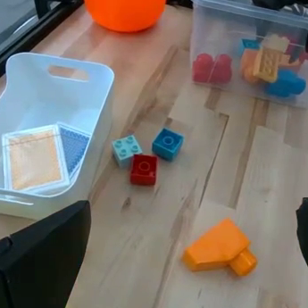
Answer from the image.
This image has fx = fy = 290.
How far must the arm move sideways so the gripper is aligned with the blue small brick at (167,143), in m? left by 0.009
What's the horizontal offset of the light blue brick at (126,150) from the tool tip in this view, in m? left by 0.061
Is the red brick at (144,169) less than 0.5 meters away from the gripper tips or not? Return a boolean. true
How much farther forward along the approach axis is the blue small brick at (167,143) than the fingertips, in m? 0.277
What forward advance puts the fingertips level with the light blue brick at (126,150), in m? 0.254
